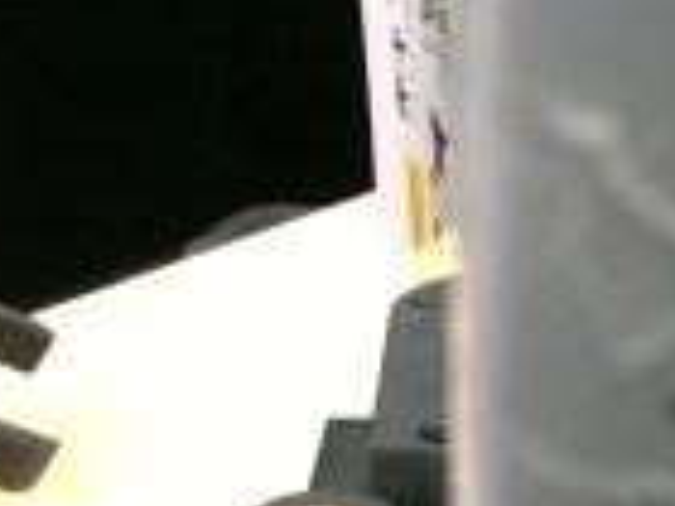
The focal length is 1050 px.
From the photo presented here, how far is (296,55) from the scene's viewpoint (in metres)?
1.83

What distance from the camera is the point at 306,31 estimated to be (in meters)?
1.80

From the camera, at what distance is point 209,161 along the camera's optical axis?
187.6 cm

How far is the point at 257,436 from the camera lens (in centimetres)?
50.3

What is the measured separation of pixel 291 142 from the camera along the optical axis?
1924 millimetres

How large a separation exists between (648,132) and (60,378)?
1.802 feet

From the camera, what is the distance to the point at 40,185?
66.53 inches

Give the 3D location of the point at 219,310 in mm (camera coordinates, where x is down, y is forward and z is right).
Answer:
(34, 623, -66)

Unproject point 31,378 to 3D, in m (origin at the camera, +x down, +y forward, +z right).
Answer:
(0.066, 0.567, -0.156)

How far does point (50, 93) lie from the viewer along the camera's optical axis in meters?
1.64

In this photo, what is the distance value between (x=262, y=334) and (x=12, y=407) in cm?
13.3

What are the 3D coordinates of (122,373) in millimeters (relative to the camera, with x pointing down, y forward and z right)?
(64, 566, -109)

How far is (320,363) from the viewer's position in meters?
0.56

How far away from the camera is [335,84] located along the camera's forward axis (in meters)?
1.83
